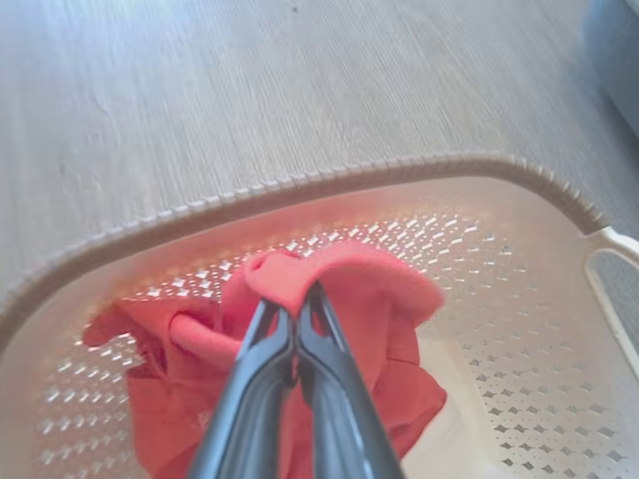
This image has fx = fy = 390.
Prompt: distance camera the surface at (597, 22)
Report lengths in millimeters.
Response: about 388 millimeters

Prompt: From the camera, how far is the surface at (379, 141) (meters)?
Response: about 0.402 meters

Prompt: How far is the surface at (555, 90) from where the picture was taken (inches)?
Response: about 19.2 inches

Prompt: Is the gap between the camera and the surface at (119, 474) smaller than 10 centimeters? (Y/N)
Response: N

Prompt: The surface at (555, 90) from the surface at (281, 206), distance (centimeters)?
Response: about 46.7 centimeters

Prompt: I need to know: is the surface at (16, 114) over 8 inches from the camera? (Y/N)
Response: Y

